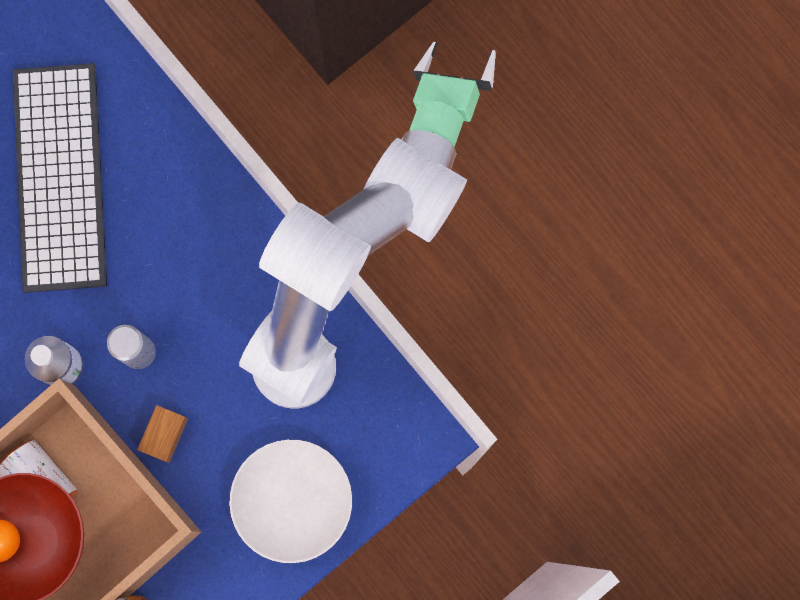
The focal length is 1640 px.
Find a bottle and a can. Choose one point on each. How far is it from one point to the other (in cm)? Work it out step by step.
Bottle: pixel (53, 360), depth ~ 242.1 cm
Can: pixel (131, 347), depth ~ 241.8 cm
Gap in the image plane ~ 11.7 cm
Depth gap = 242.1 - 241.8 = 0.3 cm
Distance = sqrt(gap in the image plane**2 + depth gap**2) = sqrt(11.7**2 + 0.3**2) = 11.7 cm
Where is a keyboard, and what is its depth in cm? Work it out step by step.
Position in the image: (59, 178)
Opposite edges: (53, 66), (65, 289)
Span in the image = sqrt((65 - 53)**2 + (289 - 66)**2) = 223 px
Actual span ~ 35.8 cm
Distance from the camera = focal length * actual span / span in the image = 1640 * 35.8 / 223 = 263.3 cm
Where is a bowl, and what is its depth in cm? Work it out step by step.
Position in the image: (290, 501)
Opposite edges: (291, 440), (291, 562)
Span in the image = 562 - 440 = 122 px
Actual span ~ 18.3 cm
Distance from the camera = focal length * actual span / span in the image = 1640 * 18.3 / 122 = 246.0 cm
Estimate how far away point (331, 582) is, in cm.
341.9
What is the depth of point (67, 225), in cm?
256.4
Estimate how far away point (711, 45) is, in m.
3.584
